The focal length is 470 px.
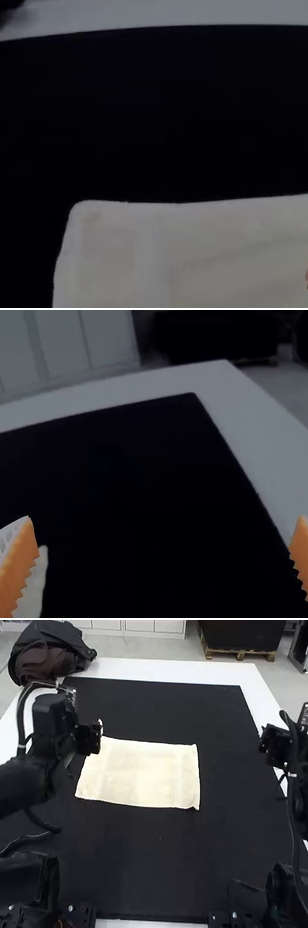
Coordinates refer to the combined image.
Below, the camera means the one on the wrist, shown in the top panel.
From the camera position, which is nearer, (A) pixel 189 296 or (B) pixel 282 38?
(A) pixel 189 296

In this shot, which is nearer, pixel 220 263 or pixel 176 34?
pixel 220 263

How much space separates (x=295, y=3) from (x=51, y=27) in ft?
1.73

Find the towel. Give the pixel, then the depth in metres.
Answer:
(216,280), 0.353 metres

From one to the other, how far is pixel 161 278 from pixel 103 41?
0.46 m

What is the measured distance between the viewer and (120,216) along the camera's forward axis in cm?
41.0

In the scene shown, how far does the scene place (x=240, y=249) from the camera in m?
0.38

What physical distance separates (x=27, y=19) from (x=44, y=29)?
0.08m

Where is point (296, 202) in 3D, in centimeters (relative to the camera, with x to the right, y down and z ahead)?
(13.6, 4.5, 42.3)

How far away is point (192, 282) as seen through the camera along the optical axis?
352 mm

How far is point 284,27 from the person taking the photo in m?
0.78

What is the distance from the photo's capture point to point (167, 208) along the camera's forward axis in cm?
41.8

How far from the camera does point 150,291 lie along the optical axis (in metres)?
0.35

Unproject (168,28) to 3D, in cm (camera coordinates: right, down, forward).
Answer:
(2.5, -21.3, 75.6)

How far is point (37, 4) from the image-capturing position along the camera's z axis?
0.94 meters

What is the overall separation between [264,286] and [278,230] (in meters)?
0.07

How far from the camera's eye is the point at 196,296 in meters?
0.34

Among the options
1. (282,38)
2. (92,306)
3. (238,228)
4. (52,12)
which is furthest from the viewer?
(52,12)
